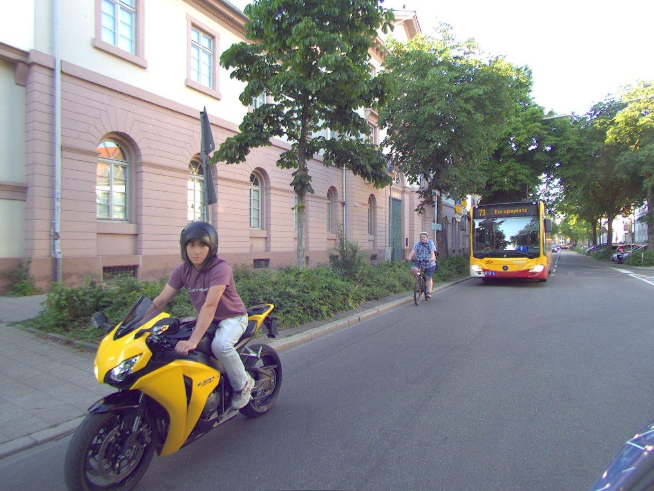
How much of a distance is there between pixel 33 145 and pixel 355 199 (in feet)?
52.2

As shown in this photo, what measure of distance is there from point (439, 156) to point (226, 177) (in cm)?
975

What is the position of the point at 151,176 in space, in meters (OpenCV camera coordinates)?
(-5.24, -1.98, 11.95)

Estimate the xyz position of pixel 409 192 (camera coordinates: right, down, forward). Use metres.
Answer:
(6.50, -3.99, 32.21)

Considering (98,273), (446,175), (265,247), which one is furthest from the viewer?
(446,175)

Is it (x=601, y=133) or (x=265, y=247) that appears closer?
(x=265, y=247)

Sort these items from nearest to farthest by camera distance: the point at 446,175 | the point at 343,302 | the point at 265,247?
1. the point at 343,302
2. the point at 265,247
3. the point at 446,175

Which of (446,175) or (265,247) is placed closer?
(265,247)

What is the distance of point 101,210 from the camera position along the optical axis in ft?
36.6

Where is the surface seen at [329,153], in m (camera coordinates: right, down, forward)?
(0.05, -2.21, 10.07)

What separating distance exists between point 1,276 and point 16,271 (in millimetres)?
307

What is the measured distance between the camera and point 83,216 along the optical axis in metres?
10.2

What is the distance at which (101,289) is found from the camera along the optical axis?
7366mm

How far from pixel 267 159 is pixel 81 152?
25.4 ft

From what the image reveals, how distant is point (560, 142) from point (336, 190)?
1807 cm

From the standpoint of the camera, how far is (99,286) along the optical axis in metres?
7.31

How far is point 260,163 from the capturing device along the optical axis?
16388 mm

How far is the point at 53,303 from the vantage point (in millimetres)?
6681

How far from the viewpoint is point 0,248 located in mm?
9021

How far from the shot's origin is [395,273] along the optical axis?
1320 cm

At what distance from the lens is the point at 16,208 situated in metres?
9.28

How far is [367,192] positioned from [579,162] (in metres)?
17.2

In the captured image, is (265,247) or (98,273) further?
(265,247)
